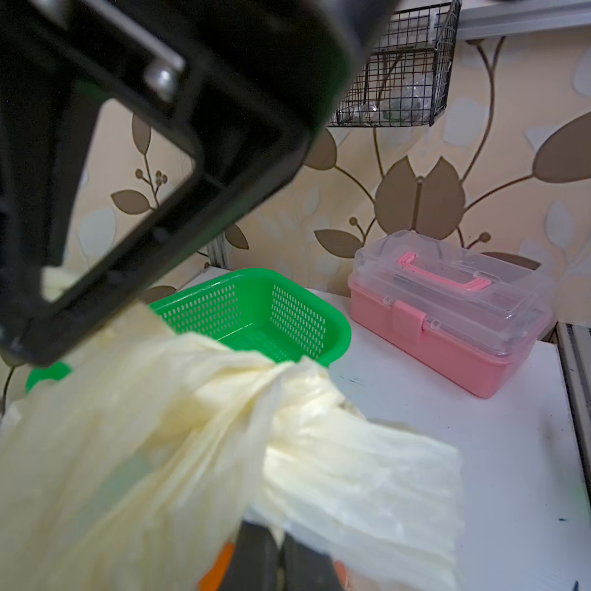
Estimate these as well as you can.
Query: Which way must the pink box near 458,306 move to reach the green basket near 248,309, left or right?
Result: left
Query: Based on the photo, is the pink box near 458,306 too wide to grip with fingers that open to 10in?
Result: No.
